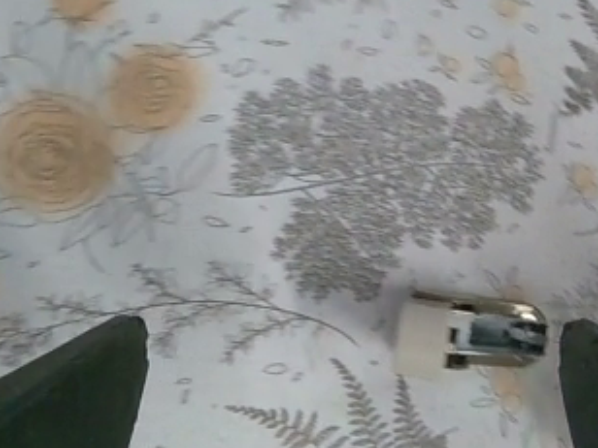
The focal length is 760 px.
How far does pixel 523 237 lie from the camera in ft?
1.021

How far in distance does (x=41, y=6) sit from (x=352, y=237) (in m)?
0.135

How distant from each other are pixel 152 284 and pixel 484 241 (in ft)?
0.436

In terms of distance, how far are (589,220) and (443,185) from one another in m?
0.072

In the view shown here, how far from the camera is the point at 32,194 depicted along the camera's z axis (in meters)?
0.261

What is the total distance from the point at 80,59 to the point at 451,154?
0.468 ft

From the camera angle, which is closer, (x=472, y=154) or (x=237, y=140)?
(x=237, y=140)

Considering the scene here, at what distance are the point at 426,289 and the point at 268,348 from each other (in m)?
0.067

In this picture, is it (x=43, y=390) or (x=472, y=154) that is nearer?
(x=43, y=390)

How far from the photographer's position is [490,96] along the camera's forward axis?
30.5 cm

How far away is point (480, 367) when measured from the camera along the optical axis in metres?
0.308

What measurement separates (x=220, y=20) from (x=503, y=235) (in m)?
0.141

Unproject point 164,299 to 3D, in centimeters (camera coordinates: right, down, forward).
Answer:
(-4.7, 2.7, 27.3)

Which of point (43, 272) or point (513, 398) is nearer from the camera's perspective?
point (43, 272)

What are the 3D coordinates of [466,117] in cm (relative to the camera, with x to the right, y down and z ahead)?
(6.8, -4.3, 30.2)

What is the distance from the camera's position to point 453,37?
30.0 centimetres

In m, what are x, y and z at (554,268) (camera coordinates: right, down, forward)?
(0.110, 0.019, 0.315)

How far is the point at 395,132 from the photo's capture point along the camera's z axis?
294 mm

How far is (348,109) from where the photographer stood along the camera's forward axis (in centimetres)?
28.9

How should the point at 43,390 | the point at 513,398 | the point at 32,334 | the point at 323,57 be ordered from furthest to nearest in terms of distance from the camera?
the point at 513,398
the point at 323,57
the point at 32,334
the point at 43,390

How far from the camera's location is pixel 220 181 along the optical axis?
0.909ft

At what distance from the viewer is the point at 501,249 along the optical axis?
30.8 centimetres

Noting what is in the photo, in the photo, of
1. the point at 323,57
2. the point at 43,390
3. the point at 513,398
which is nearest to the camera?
the point at 43,390
